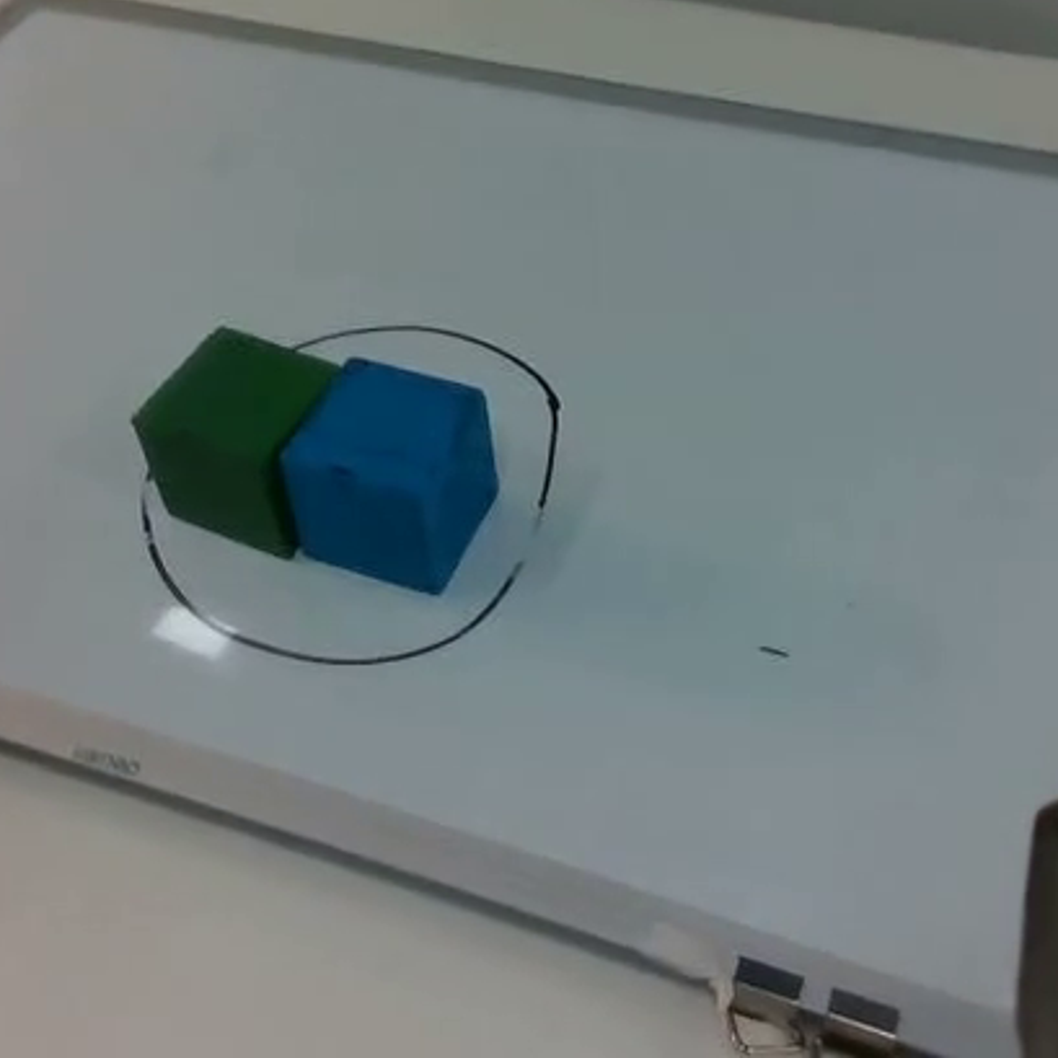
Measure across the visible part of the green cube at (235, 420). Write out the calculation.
Actual size ~ 6.3 cm
Opposite edges: (200, 527), (261, 343)
Apparent size = sqrt((261 - 200)**2 + (527 - 343)**2) = 194 px
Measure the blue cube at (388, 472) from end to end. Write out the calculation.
Actual size ~ 6.6 cm
Opposite edges: (361, 571), (417, 372)
Apparent size = sqrt((417 - 361)**2 + (571 - 372)**2) = 207 px
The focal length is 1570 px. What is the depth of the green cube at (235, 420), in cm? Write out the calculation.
Distance from the camera = focal length * actual size / apparent size = 1570 * 6.3 / 194 = 51.0 cm
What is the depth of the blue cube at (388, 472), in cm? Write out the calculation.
Distance from the camera = focal length * actual size / apparent size = 1570 * 6.6 / 207 = 50.1 cm
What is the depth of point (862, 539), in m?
0.504
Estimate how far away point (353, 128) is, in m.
0.690
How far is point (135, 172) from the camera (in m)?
0.679
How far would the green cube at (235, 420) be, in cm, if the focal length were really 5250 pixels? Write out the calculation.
Distance from the camera = focal length * actual size / apparent size = 5250 * 6.3 / 194 = 170.5 cm
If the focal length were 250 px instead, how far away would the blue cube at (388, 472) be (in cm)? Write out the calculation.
Distance from the camera = focal length * actual size / apparent size = 250 * 6.6 / 207 = 8.0 cm
